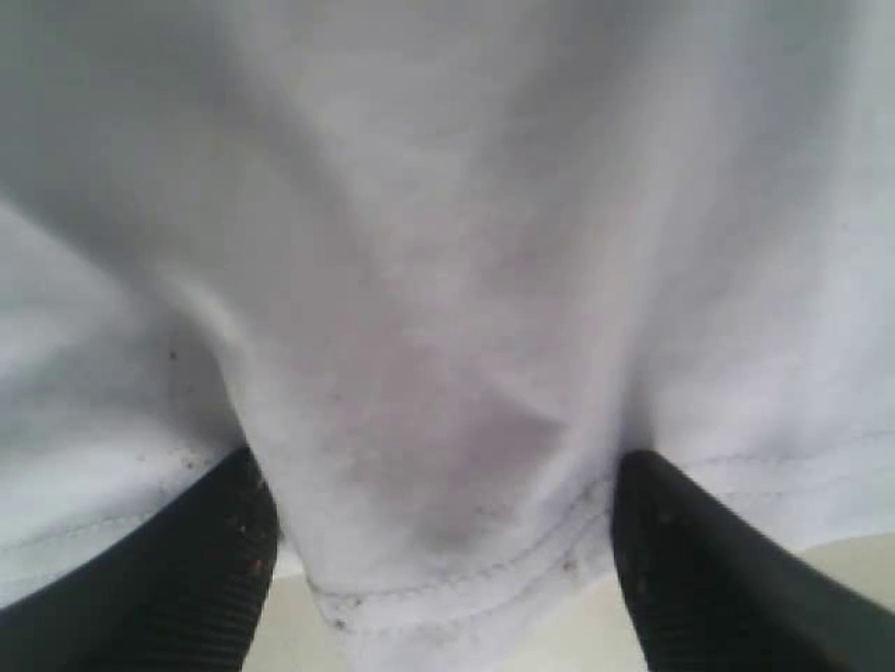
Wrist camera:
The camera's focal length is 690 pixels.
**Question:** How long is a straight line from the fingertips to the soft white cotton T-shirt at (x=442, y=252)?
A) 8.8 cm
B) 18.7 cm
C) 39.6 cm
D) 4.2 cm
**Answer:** D

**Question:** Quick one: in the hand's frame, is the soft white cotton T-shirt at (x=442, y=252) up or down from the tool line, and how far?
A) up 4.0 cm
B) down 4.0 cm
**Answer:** A

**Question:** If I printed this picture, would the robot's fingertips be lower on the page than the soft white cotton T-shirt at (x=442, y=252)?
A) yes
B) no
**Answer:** A

